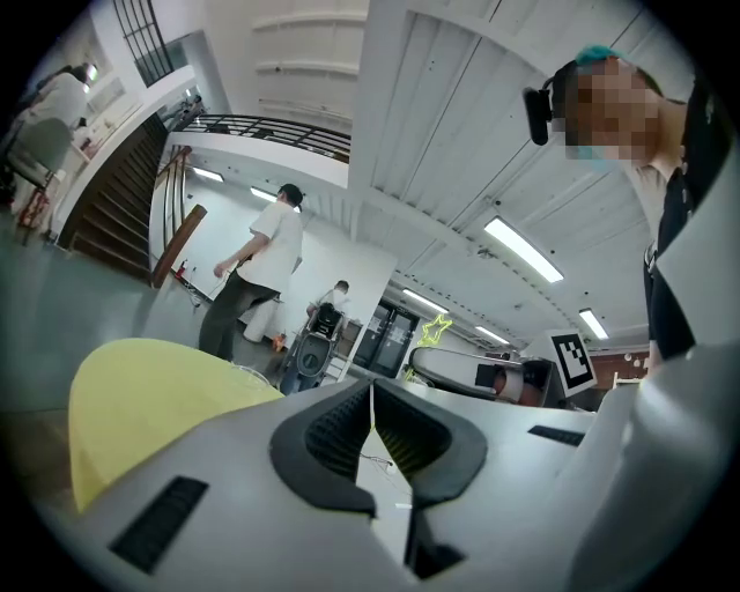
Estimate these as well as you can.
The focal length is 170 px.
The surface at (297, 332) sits 2.73m from the camera.
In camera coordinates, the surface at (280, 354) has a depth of 2.38m.
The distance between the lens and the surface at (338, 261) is 3.12m.
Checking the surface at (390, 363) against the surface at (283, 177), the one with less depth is the surface at (283, 177).
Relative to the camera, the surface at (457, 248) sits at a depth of 2.14m.
